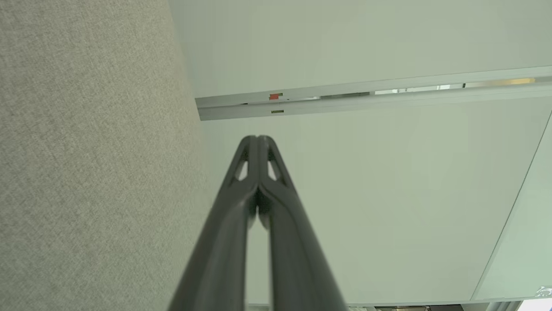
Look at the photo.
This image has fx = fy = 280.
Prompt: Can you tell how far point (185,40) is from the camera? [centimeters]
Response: Roughly 66.3 centimeters.

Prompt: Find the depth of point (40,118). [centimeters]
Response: Roughly 15.1 centimeters.

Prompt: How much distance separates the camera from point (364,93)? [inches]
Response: Roughly 29.6 inches.

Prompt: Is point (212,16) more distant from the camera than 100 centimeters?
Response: No.

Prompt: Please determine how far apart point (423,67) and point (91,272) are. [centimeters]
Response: Roughly 78.2 centimeters.

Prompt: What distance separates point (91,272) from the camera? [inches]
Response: Roughly 7.5 inches.

